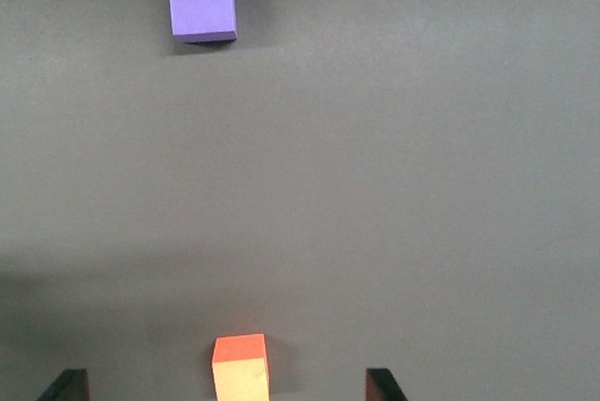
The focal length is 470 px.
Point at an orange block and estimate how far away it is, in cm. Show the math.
Position in the image: (241, 378)
Edge pixels: (213, 374), (266, 369)
Apparent span = √((266 − 213)² + (374 − 369)²) = 53 px
Physical span ≈ 6.1 cm
Distance = focal length × physical span / apparent span = 470 × 6.1 / 53 = 54.1 cm
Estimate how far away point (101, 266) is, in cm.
57.0
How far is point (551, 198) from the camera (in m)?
0.54
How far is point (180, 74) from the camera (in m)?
0.52
